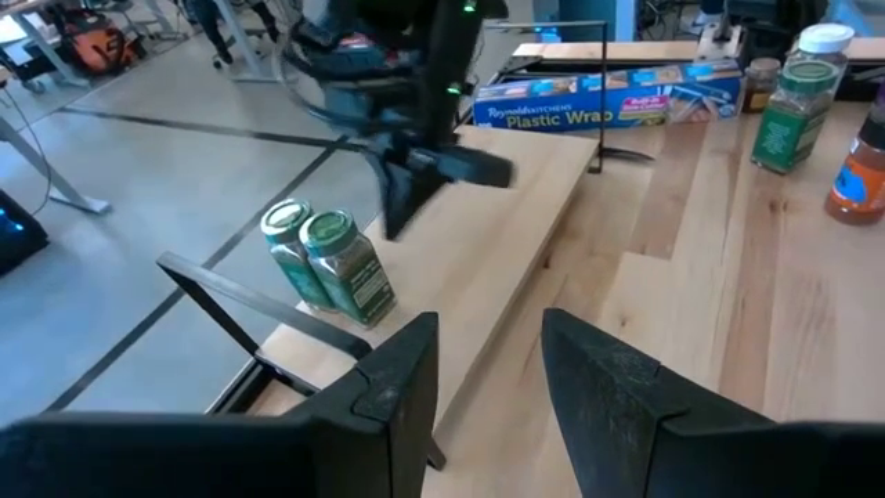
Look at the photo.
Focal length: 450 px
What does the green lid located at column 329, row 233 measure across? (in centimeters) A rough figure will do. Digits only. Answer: 4
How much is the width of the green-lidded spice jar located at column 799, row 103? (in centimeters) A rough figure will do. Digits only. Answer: 6
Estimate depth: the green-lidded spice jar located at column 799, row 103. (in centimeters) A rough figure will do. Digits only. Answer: 43
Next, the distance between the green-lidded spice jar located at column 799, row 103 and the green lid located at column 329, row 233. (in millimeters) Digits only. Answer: 464
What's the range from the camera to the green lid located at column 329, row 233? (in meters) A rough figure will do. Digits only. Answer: 0.35
